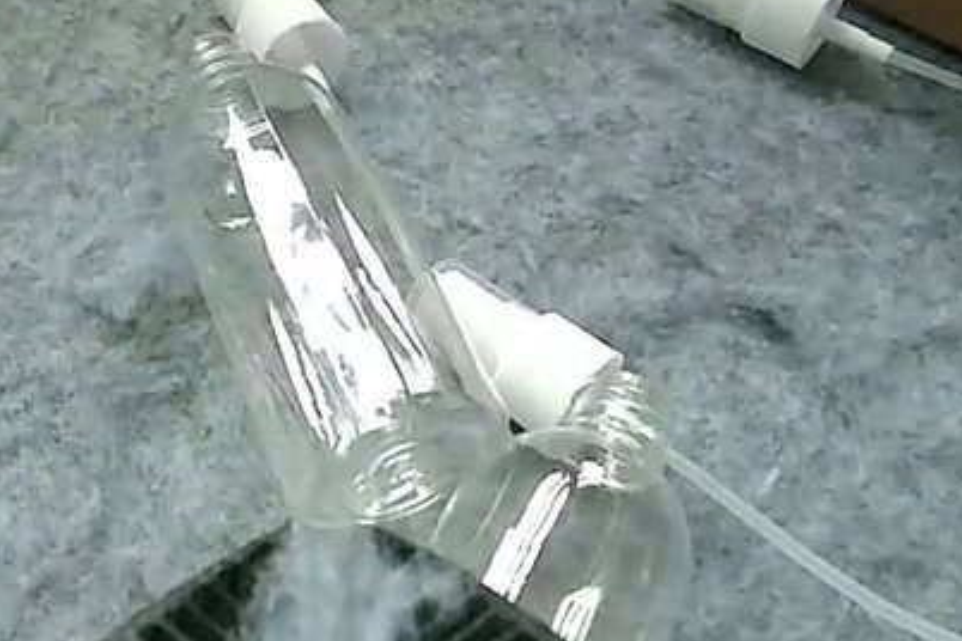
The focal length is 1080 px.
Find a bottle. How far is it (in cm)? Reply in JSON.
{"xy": [374, 414], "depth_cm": 17.4}
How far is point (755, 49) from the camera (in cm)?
27.8
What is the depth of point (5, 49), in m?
0.27
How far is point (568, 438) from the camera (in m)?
0.18
